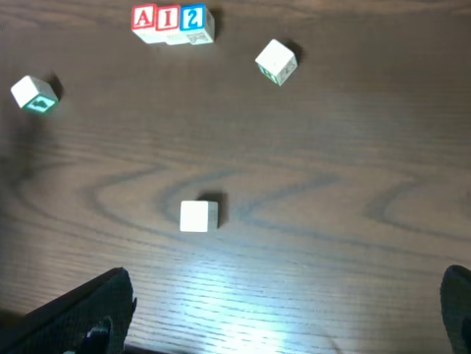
If the image were rotated by four quarter turns, would the red-lettered block located at (150,32) sit on the right or left?
=> Left
If a marble started at the red-lettered block located at (150,32) and rolled straight toward the right edge of the photo, would it cross the photo's centre line?
=> Yes
